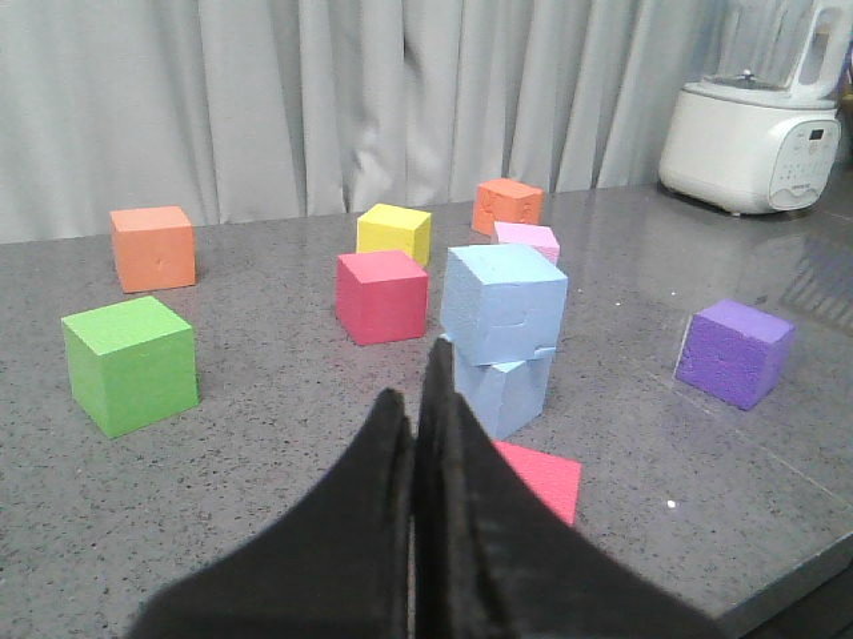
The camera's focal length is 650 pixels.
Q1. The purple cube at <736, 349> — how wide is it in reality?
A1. 7.9 centimetres

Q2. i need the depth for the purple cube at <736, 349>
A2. 50.6 centimetres

